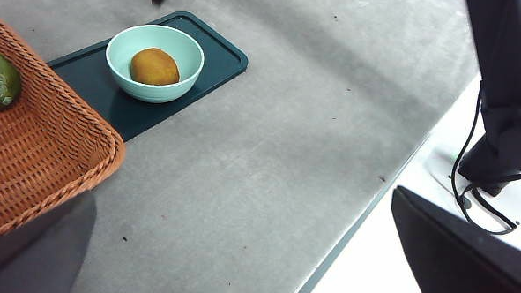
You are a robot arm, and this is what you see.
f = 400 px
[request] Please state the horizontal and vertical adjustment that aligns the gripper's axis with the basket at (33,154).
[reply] left: 22.9 cm; down: 13.3 cm
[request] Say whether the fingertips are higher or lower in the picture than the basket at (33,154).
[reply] lower
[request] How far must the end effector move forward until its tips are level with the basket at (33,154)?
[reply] 28.1 cm
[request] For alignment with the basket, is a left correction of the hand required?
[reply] yes
